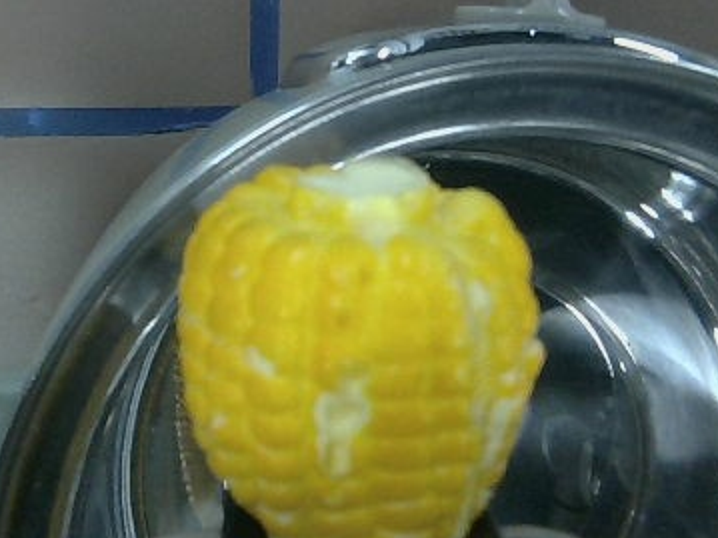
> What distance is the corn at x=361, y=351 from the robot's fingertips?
51 mm
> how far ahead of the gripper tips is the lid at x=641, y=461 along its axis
107 mm
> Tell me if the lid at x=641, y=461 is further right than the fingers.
Yes
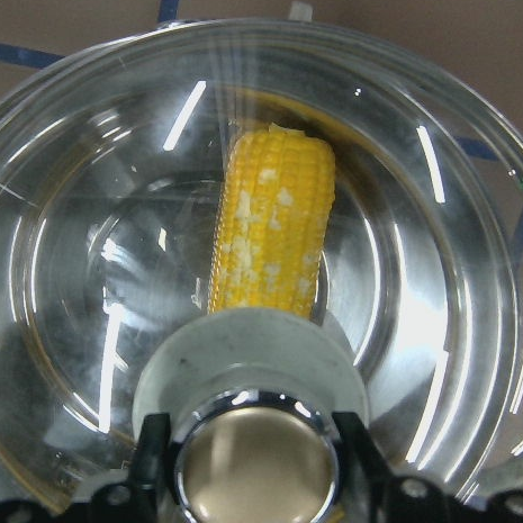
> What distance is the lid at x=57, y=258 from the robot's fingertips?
159 mm
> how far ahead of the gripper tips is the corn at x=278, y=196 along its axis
72 mm
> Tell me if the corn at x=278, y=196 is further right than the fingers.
Yes
